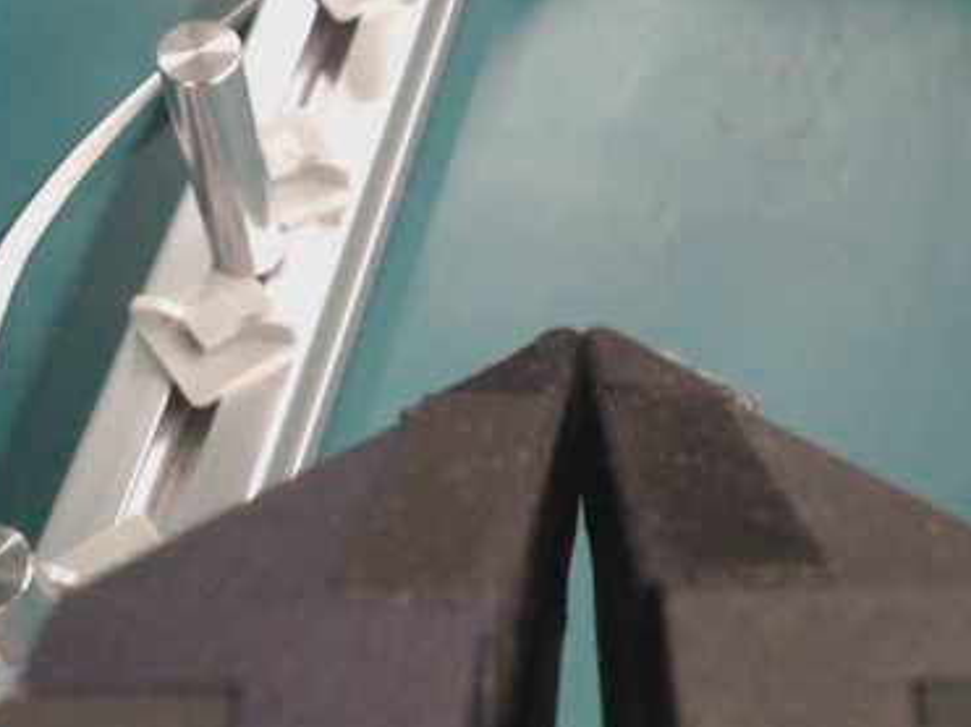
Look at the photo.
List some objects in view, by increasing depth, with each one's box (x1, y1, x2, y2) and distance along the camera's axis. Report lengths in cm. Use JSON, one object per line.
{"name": "silver metal cylinder", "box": [157, 21, 283, 277], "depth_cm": 23.6}
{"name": "white plastic holder", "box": [131, 272, 296, 408], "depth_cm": 26.2}
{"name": "white plastic holder", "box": [262, 110, 353, 230], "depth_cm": 28.2}

